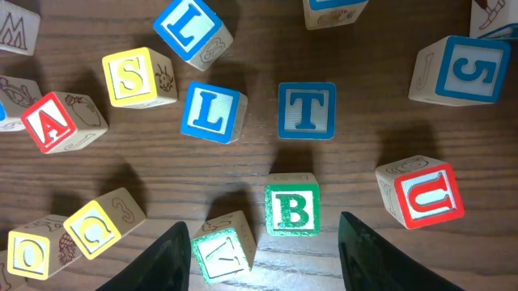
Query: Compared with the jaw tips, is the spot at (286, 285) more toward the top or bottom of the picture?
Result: Bottom
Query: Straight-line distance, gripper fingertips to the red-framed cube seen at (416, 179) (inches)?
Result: Roughly 3.7 inches
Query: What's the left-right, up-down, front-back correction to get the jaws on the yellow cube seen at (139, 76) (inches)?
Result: Left by 2.7 inches, then up by 1.7 inches, then forward by 3.2 inches
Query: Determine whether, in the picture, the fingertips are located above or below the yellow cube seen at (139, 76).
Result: Below
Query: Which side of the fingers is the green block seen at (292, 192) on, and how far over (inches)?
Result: Right by 0.8 inches
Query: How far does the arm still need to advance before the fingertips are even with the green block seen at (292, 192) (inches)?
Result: Roughly 1.9 inches
